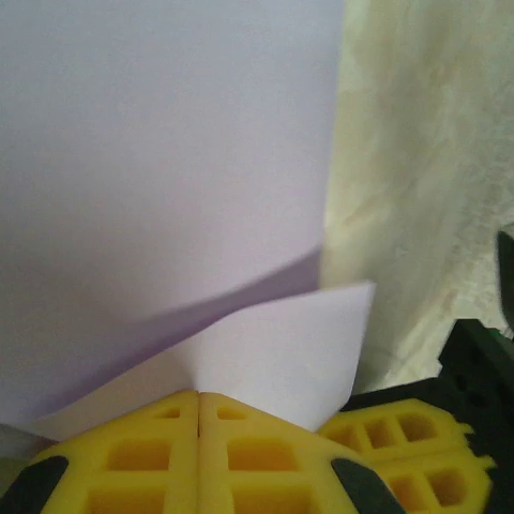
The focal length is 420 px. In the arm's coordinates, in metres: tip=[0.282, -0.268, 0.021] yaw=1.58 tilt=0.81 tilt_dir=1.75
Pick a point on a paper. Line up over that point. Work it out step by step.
Paper: at (118, 182)
Where the gripper would land: (179, 401)
Offset right in the picture ≈ -0.015 m
Offset up in the picture ≈ 0.052 m
Picture right, in the arm's axes = (cos(yaw), sin(yaw)) = (cos(1.58), sin(1.58)) = (-0.009, 1.000)
Picture up, in the arm's axes = (-sin(yaw), cos(yaw)) = (-1.000, -0.009)
Move = offset right × picture right + offset up × picture up = -0.015 × (-0.009, 1.000) + 0.052 × (-1.000, -0.009) = (-0.052, -0.015) m
New position = tip + move = (0.282, -0.268) + (-0.052, -0.015) = (0.230, -0.283) m
Distance to move = √((-0.052)² + (-0.015)²) = 0.054 m
Lined up to begin with (within 0.02 m)? 0.054 ≥ 0.02, so no
